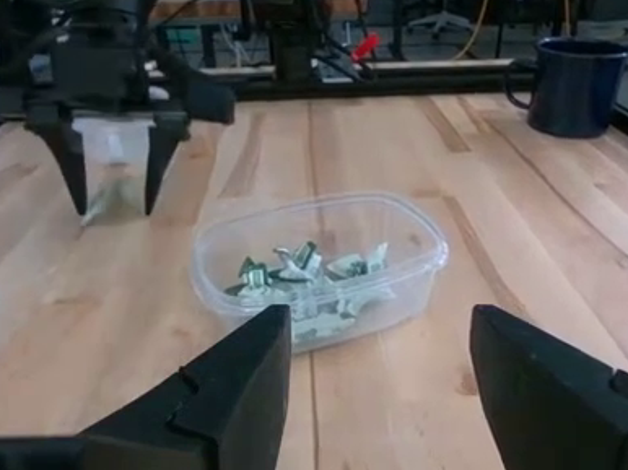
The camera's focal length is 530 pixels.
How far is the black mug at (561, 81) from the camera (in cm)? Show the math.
Real span ≈ 10.7 cm
Edge pixels: (547, 132), (574, 40)
Span in pixels = √((574 − 547)² + (132 − 40)²) = 96 px
Depth = focal length × real span ÷ span in pixels = 530 × 10.7 ÷ 96 = 59.1 cm
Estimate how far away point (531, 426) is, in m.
0.082
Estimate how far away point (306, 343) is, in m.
0.298
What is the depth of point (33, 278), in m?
0.362
